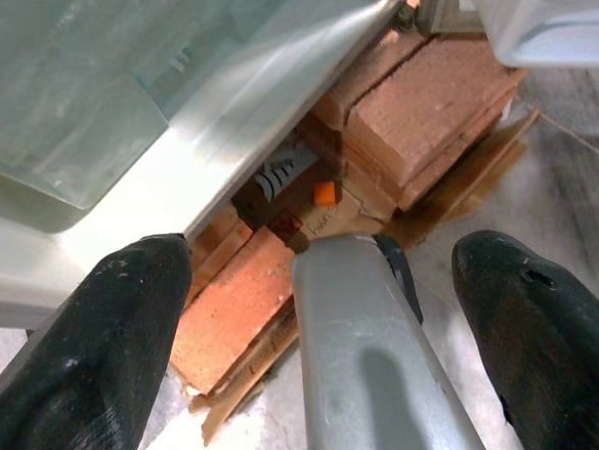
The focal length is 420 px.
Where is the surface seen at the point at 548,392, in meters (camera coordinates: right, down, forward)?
(0.040, 0.027, 0.066)

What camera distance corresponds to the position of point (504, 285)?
78mm

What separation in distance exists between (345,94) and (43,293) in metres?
0.329

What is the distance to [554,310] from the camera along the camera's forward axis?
0.217ft

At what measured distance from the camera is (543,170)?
2.020 ft

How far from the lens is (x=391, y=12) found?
0.420 meters

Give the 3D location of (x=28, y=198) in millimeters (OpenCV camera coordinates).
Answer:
(-208, -20, 318)

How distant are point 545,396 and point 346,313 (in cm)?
13.9

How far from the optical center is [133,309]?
0.067 meters

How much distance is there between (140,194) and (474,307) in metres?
0.328

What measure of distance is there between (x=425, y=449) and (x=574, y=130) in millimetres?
644

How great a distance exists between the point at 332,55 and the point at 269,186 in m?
0.258

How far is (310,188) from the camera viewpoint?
24.21 inches

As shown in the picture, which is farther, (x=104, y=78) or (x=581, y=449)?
(x=104, y=78)

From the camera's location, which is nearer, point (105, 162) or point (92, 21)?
point (92, 21)

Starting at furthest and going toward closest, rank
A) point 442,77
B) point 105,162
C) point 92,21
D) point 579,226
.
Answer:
1. point 579,226
2. point 442,77
3. point 105,162
4. point 92,21

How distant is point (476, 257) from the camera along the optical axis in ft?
0.297

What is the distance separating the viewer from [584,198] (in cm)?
60.0

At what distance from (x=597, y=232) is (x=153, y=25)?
2.011ft

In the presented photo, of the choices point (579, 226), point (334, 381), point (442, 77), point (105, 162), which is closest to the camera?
point (334, 381)

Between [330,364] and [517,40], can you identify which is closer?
[330,364]

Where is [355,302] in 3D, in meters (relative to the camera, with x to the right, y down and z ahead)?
(0.028, 0.039, 0.210)

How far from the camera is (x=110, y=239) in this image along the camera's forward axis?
1.164 feet
